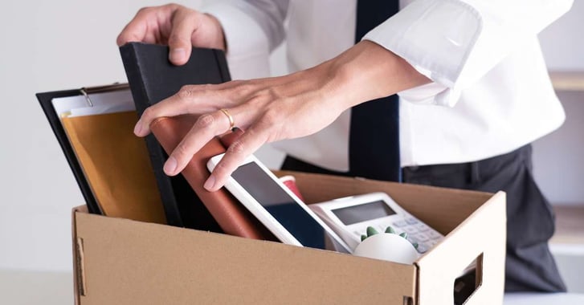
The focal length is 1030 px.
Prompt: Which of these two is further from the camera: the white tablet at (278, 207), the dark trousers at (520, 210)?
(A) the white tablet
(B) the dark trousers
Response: B

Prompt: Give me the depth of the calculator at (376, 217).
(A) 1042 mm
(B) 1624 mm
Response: A

